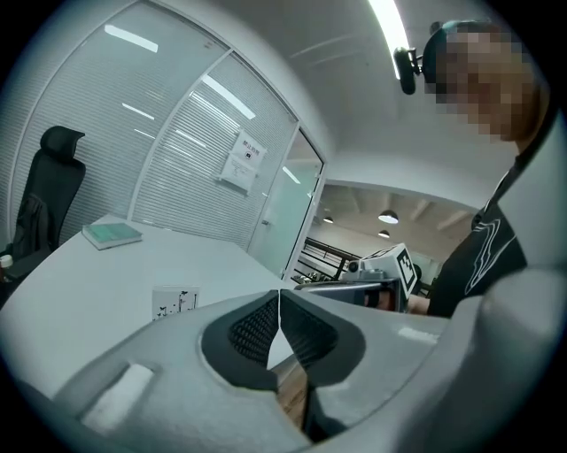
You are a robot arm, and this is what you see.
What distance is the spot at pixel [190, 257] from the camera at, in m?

Roughly 0.589 m from the viewpoint.

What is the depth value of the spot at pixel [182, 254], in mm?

I'd say 574 mm.

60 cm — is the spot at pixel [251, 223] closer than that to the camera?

no

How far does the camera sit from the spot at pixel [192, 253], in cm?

Looks like 63.1 cm.

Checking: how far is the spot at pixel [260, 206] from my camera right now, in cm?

Maybe 141.0 cm.

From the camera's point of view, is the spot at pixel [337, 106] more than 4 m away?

no

